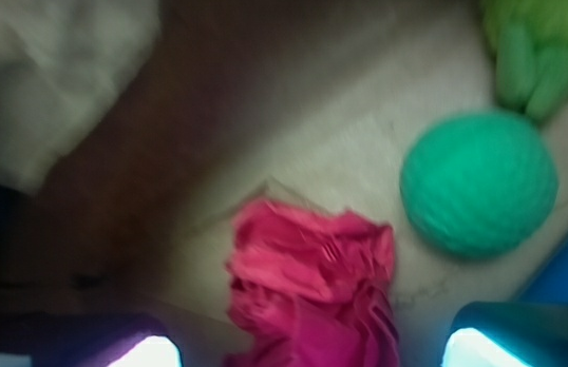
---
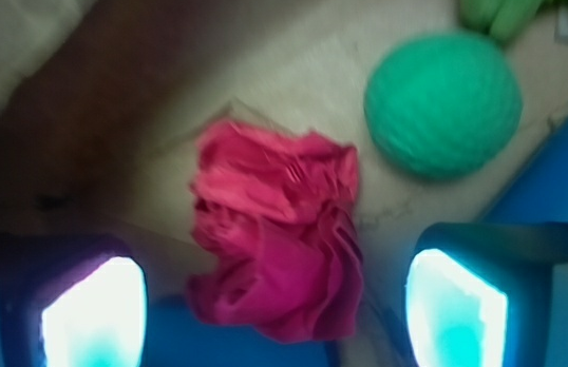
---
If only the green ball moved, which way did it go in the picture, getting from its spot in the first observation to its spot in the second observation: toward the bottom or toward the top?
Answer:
Toward the top.
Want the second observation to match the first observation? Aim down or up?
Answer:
Up.
